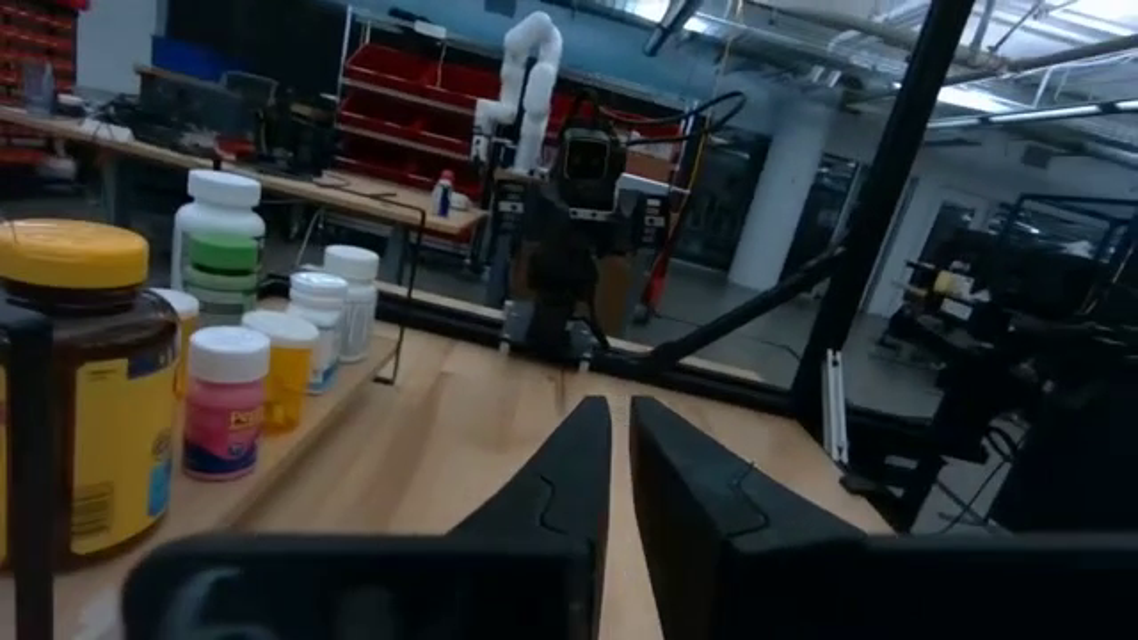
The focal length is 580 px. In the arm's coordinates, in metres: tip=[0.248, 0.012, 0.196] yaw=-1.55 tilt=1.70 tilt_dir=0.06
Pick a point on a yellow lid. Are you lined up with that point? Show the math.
Yellow lid: at (68, 255)
Going straight down, the gripper lands: below the picture
Error right in the picture ≈ -0.198 m
Error up in the picture ≈ 0.107 m
Picture right, in the arm's axes = (cos(yaw), sin(yaw)) = (cos(-1.55), sin(-1.55)) = (0.021, -1.000)
Picture up, in the arm's axes = (-sin(yaw), cos(yaw)) = (1.000, 0.021)
Move = error right × picture right + error up × picture up = -0.198 × (0.021, -1.000) + 0.107 × (1.000, 0.021) = (0.103, 0.200) m
New position = tip + move = (0.248, 0.012) + (0.103, 0.200) = (0.351, 0.212) m
Length of the move = √(0.103² + 0.200²) = 0.225 m
Lined up (within 0.02 m)? 0.225 ≥ 0.02, so no
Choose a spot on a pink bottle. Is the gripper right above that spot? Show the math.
Pink bottle: at (226, 347)
Going straight down, the gripper lands: below the picture
Error right in the picture ≈ -0.177 m
Error up in the picture ≈ 0.183 m
Picture right, in the arm's axes = (cos(yaw), sin(yaw)) = (cos(-1.55), sin(-1.55)) = (0.021, -1.000)
Picture up, in the arm's axes = (-sin(yaw), cos(yaw)) = (1.000, 0.021)
Move = error right × picture right + error up × picture up = -0.177 × (0.021, -1.000) + 0.183 × (1.000, 0.021) = (0.179, 0.181) m
New position = tip + move = (0.248, 0.012) + (0.179, 0.181) = (0.427, 0.193) m
Length of the move = √(0.179² + 0.181²) = 0.255 m
Lined up (within 0.02 m)? 0.255 ≥ 0.02, so no
